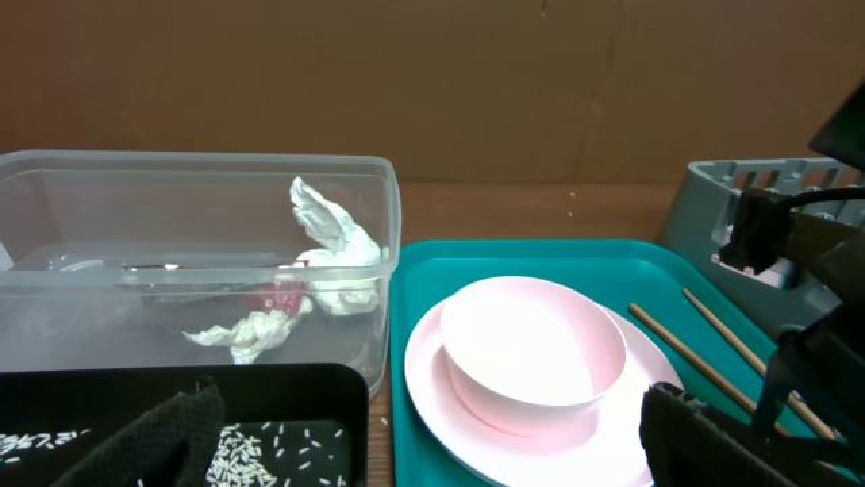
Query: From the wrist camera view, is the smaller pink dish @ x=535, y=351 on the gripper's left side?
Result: No.
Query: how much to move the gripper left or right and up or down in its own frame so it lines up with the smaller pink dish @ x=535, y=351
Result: Right 3.0 in and down 5.6 in.
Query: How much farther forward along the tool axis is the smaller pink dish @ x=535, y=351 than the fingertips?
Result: 7.4 in.
